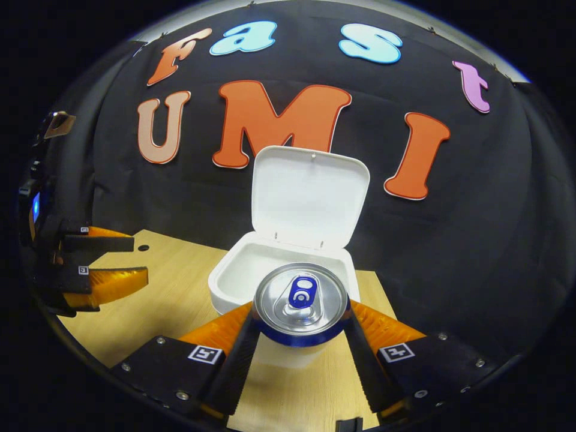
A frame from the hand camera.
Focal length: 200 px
Query: closest to cam between the spot at (278, 309) and the spot at (204, 301)?
Result: the spot at (278, 309)
Query: Tell me how far into the scene the spot at (384, 199) sits, measured from the camera.
Result: about 50.1 centimeters
Query: How far does the camera sit from the spot at (302, 260)?
Result: about 35.3 centimeters
Query: If you measured from the camera, would the spot at (328, 107) or the spot at (188, 152) be closer?
Result: the spot at (328, 107)
Query: How far back from the lens is the spot at (237, 251)?
Result: about 29.8 centimeters
